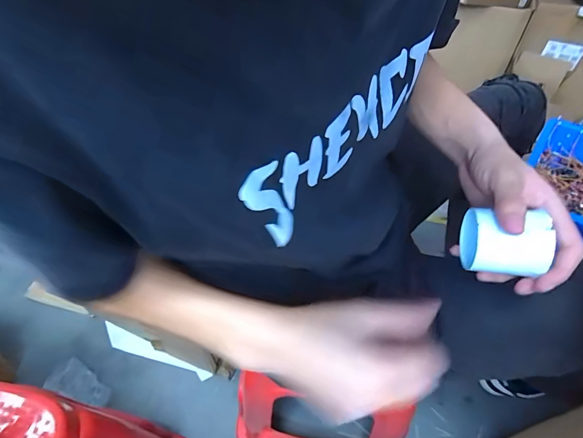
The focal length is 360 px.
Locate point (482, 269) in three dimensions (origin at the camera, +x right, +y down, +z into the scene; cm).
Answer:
(16.2, 4.3, 30.3)

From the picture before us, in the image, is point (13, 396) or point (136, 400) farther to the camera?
point (136, 400)

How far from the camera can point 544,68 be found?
1.540 m

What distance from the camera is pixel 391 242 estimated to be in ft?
1.225

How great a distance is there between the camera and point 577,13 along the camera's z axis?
1427mm

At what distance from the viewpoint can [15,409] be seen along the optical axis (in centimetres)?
44.8

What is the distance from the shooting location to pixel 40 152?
12.8 centimetres

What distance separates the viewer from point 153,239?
0.193m

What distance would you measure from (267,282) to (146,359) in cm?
80.5

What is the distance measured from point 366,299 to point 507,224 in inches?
4.71

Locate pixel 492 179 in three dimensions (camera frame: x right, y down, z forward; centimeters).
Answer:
(16.5, -3.2, 29.5)

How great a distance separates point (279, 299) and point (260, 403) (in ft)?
1.393

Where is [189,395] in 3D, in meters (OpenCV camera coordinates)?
(-0.251, 0.432, 0.878)

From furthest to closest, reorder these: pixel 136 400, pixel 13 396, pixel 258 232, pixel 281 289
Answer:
pixel 136 400, pixel 13 396, pixel 281 289, pixel 258 232

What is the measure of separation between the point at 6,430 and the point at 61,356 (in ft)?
1.708

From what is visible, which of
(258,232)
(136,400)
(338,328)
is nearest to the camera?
(258,232)

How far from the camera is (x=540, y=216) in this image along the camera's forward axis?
0.278 m

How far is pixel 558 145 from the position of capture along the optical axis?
2.399 feet

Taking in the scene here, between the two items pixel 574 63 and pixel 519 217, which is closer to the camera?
pixel 519 217

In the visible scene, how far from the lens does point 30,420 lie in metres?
0.447

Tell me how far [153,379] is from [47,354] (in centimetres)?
26.4

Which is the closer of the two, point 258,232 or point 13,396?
point 258,232

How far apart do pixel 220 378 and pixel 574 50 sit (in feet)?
5.953
